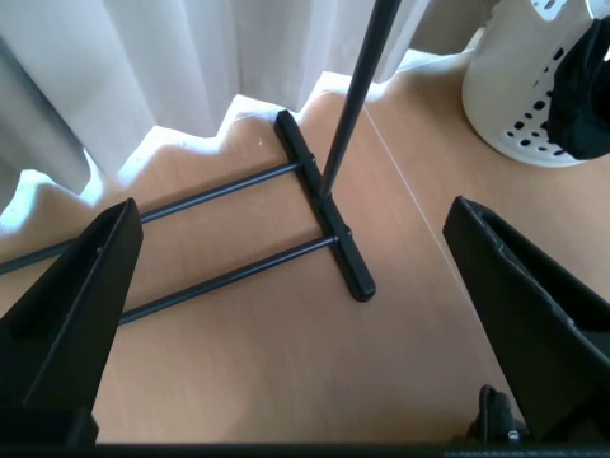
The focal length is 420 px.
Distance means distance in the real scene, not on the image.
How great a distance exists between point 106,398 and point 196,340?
0.174 m

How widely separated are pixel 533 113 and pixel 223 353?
0.686m

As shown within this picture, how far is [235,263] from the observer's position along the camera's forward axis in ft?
2.525

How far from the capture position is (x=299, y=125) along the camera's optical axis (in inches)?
35.02

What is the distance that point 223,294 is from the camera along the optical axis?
0.749 metres

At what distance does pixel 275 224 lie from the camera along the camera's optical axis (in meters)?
0.806

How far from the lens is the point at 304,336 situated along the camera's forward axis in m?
0.738

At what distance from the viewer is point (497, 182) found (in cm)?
88.9

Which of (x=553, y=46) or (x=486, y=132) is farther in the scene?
(x=486, y=132)

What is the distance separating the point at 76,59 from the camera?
0.535 metres

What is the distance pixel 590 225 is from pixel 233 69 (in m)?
0.760

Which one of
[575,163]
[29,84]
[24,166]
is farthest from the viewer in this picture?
[575,163]

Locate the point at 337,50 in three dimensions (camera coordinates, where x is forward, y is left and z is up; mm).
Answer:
(847, -63, 360)

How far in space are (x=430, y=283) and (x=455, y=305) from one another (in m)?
0.059

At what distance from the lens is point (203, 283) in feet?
2.437

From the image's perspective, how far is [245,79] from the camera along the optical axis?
0.803m

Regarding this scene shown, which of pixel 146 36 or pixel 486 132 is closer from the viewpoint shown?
pixel 146 36

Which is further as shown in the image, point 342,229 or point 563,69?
point 342,229

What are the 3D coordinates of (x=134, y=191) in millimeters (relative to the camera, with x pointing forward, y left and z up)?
(798, 340, 74)

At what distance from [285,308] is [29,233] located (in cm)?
50.8

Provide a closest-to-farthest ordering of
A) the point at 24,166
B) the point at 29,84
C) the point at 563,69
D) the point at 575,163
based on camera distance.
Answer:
1. the point at 29,84
2. the point at 563,69
3. the point at 24,166
4. the point at 575,163

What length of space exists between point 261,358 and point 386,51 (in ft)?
2.057

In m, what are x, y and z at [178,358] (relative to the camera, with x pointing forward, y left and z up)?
(0.702, 0.220, -0.224)
